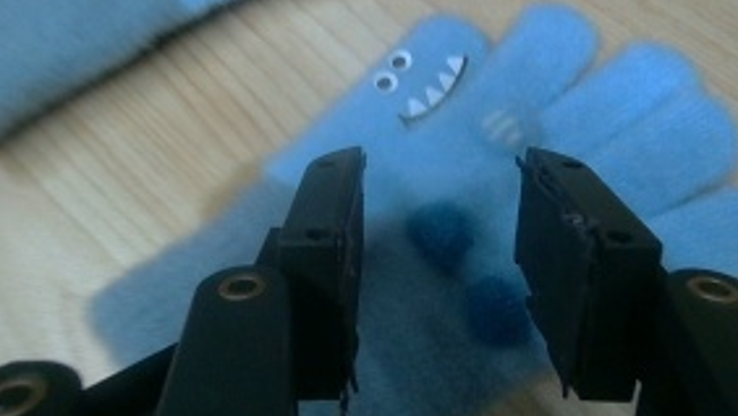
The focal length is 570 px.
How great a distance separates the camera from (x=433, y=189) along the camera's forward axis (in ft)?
0.420

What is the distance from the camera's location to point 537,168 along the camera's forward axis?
0.299 ft

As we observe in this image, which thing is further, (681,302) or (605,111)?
(605,111)

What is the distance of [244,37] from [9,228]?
0.073m

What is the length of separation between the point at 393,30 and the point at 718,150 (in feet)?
0.269

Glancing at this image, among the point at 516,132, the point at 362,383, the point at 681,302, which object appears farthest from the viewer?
the point at 516,132

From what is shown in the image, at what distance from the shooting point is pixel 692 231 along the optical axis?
11.2 cm

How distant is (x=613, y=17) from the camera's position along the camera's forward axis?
0.141 metres

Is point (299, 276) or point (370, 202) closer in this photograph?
point (299, 276)

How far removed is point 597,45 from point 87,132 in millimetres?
130

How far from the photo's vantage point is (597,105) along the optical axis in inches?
5.20

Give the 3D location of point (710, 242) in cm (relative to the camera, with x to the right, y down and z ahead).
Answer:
(7.0, 0.7, 11.5)

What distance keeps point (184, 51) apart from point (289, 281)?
9.9cm

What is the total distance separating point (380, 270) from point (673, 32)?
9.7cm

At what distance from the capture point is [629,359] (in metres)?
0.072

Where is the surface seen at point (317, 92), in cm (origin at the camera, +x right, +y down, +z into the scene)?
(-1.3, -2.9, 14.1)

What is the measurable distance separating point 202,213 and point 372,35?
6.2 centimetres

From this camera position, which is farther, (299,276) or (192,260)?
(192,260)

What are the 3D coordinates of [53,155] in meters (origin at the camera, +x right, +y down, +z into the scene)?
(-0.078, -0.013, 0.141)

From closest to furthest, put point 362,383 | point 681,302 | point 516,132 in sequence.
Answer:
point 681,302
point 362,383
point 516,132

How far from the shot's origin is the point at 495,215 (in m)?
0.116

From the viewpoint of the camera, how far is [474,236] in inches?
4.66

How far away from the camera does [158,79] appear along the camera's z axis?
0.481ft
